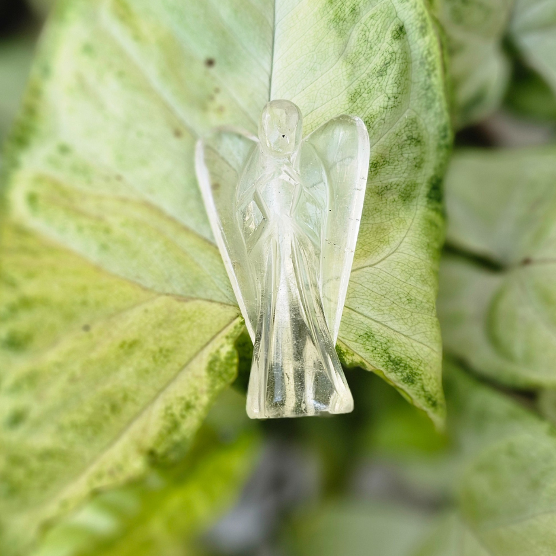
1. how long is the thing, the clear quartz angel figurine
about 5.0 centimetres
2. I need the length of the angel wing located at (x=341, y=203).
about 3.5 centimetres
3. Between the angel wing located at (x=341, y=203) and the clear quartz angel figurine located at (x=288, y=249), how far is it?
about 1.1 centimetres
